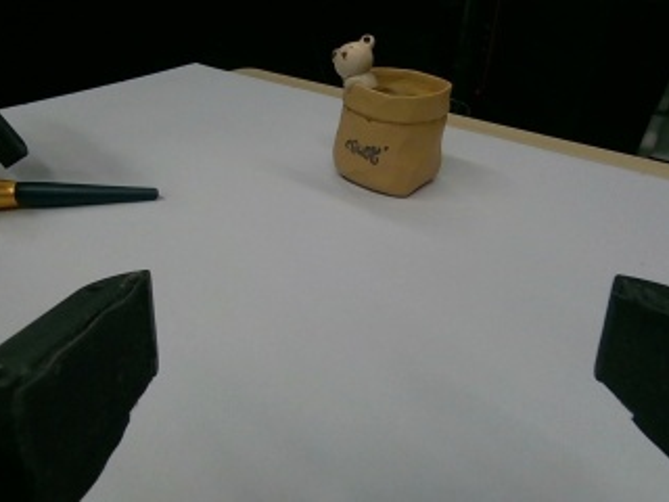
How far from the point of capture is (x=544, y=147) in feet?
1.558

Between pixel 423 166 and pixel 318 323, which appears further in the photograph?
pixel 423 166

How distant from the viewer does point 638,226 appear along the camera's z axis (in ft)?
1.015

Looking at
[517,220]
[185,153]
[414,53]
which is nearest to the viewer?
[517,220]

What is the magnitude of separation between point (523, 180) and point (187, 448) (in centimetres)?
31.4

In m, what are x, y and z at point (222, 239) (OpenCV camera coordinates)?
(-0.074, -0.008, 0.300)

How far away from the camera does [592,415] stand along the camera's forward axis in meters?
0.191

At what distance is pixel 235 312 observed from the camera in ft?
0.797

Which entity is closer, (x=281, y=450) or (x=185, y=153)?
(x=281, y=450)

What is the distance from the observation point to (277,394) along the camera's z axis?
0.659ft

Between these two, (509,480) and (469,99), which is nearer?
(509,480)

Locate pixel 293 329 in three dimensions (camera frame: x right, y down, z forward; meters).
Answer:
(-0.021, 0.040, 0.233)

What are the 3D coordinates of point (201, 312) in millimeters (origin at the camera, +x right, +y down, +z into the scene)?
(-71, 33, 243)

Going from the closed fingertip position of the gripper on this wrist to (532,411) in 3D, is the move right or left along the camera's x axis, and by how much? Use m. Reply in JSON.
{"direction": "right", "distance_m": 0.076}

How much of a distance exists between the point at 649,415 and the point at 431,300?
174mm

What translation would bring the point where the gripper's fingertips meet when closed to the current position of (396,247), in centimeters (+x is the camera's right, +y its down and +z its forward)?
(3.2, -0.8, 17.9)

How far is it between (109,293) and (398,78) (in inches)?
13.11

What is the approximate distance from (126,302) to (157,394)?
0.142 meters

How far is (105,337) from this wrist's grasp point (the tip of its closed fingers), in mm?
61

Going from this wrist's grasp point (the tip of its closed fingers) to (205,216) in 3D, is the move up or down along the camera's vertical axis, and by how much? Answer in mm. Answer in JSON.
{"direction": "up", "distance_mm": 31}

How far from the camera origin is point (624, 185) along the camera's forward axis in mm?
363

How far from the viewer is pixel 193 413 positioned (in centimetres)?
19.3

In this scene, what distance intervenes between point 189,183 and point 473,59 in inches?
67.66

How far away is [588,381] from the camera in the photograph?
0.204m

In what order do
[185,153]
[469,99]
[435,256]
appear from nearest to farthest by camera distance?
[435,256] → [185,153] → [469,99]

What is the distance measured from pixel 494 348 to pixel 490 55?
1854 mm

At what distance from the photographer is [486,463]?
174 millimetres
